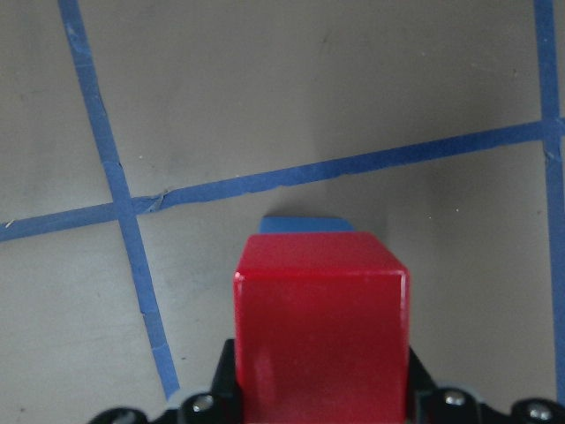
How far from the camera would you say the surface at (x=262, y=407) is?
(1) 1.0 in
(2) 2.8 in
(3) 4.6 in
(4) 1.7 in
3
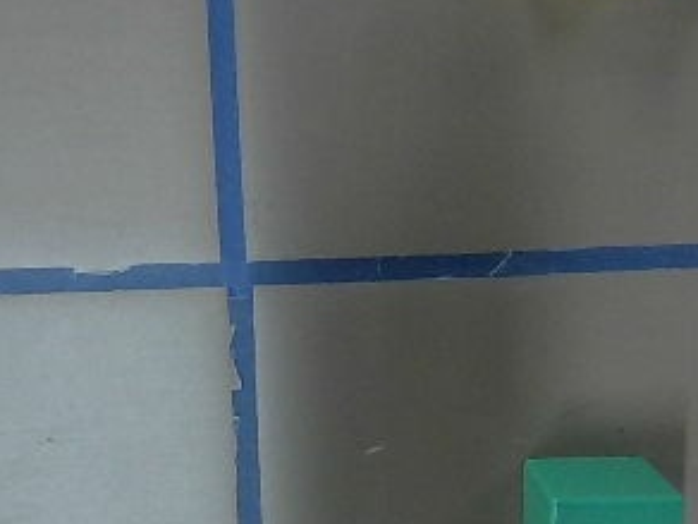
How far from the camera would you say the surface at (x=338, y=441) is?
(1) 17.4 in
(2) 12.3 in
1
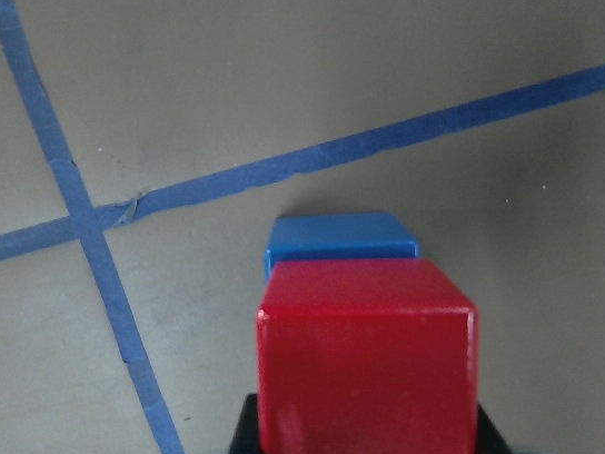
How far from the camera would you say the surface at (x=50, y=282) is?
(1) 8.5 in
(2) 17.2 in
1
